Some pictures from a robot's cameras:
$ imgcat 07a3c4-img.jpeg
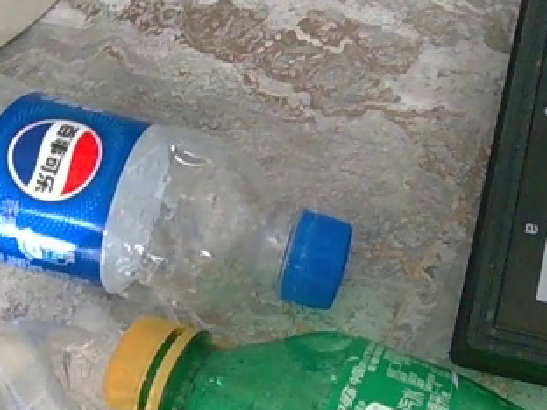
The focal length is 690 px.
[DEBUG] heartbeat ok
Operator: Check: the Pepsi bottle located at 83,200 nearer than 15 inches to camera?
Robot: yes
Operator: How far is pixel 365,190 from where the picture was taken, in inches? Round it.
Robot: 10
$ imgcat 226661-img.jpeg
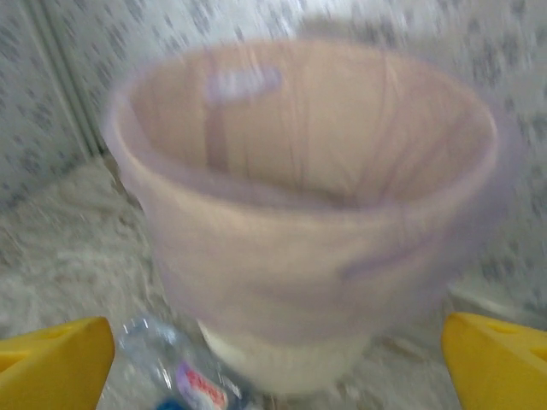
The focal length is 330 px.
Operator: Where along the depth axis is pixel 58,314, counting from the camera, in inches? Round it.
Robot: 17
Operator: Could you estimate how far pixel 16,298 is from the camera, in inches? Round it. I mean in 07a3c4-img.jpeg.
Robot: 10
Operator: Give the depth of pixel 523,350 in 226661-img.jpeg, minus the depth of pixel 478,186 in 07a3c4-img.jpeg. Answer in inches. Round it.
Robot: -7
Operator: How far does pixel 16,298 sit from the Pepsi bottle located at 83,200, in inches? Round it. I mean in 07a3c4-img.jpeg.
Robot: 3
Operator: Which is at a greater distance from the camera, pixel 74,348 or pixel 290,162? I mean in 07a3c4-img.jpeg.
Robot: pixel 290,162
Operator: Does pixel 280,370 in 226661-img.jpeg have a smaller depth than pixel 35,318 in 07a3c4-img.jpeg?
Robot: no
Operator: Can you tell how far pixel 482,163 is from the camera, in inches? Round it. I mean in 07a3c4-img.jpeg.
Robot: 10
